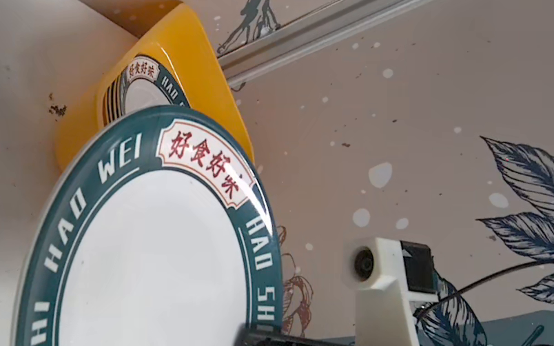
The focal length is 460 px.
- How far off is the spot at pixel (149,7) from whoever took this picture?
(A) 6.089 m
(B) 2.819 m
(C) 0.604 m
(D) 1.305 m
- C
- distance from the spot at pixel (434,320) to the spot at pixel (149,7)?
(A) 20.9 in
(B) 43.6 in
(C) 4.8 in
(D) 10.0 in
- A
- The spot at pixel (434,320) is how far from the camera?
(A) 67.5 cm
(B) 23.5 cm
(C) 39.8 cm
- A
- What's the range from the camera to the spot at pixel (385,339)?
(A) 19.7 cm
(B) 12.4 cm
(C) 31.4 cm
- C
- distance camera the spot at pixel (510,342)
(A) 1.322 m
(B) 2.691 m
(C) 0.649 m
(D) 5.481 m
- C
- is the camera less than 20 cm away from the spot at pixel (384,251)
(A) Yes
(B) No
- B
